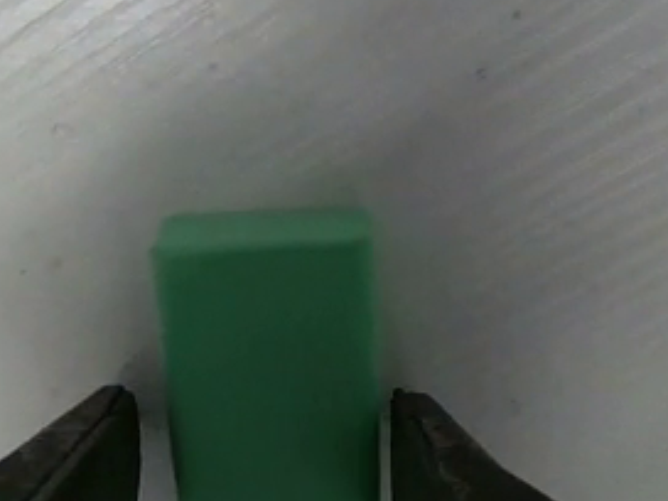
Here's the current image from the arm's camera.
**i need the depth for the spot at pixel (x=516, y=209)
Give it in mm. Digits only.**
140

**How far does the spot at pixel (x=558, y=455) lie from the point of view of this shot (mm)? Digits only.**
154

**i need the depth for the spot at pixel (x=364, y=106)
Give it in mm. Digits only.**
135

